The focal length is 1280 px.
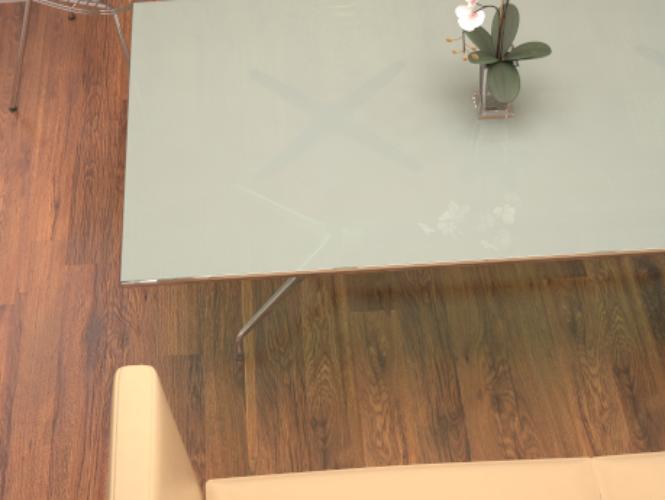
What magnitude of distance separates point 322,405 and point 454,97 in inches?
31.5

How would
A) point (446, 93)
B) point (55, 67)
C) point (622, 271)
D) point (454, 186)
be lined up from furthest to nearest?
point (55, 67) > point (622, 271) > point (446, 93) > point (454, 186)

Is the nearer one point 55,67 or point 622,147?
point 622,147

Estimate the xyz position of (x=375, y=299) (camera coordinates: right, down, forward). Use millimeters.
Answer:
(111, 128, 3330)

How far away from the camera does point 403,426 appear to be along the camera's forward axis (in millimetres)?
3071

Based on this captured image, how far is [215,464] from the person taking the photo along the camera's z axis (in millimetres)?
3004

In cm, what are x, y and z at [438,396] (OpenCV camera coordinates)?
(26, 36, 313)

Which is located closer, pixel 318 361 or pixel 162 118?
pixel 162 118

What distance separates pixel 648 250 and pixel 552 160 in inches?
12.3

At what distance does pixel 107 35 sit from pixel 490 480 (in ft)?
7.16

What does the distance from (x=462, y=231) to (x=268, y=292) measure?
0.78 m

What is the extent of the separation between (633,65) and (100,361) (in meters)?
1.49

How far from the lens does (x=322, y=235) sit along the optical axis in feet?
8.94

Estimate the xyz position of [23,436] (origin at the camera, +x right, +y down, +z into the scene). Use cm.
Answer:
(-75, 45, 306)

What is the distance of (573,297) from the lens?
3.33m

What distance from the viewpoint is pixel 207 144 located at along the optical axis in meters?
2.91

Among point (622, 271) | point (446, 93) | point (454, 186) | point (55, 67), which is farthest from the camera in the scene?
point (55, 67)

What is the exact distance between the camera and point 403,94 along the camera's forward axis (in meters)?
3.01

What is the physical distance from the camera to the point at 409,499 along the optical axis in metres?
2.46

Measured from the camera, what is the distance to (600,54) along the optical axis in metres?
3.10

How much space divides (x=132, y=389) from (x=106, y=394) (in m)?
0.99

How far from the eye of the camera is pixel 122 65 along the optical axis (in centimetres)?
395
